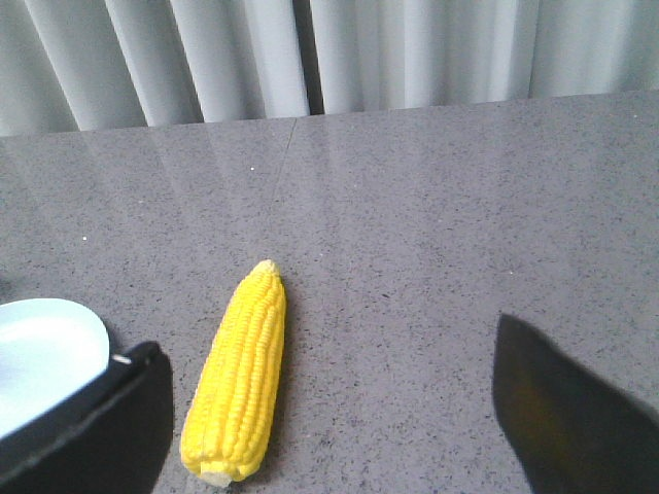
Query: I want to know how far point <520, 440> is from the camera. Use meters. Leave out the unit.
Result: 0.106
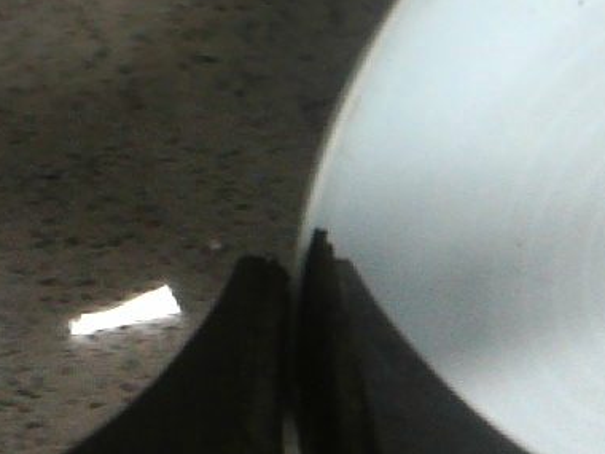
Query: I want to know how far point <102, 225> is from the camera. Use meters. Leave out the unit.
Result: 0.155
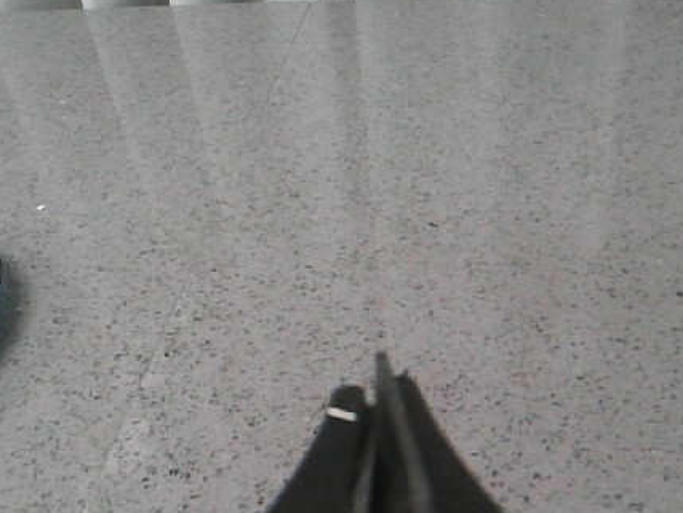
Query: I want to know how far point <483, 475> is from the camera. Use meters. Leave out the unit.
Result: 0.288
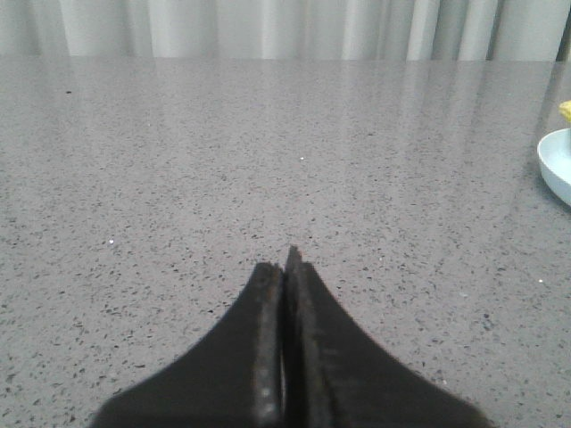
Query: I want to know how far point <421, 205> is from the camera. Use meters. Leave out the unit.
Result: 0.293
